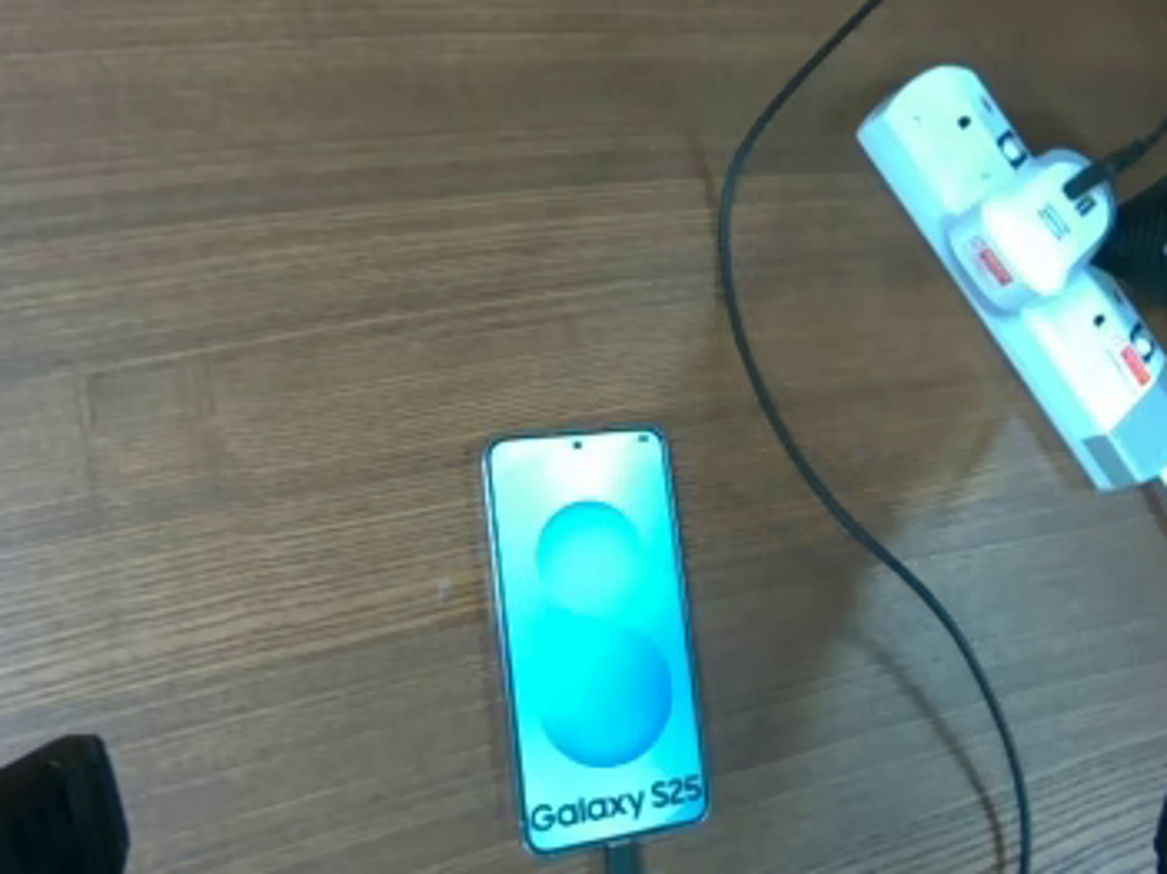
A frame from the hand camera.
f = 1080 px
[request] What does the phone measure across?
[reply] Approx. 2.7 in.
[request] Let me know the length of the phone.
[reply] Approx. 5.7 in.
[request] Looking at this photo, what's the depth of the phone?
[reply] Approx. 15.6 in.
